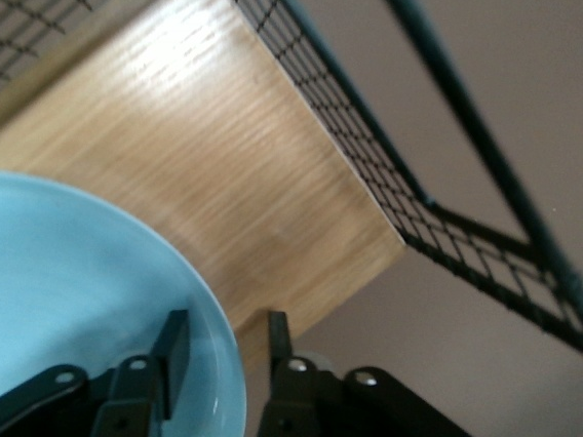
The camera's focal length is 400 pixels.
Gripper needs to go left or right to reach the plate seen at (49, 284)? left
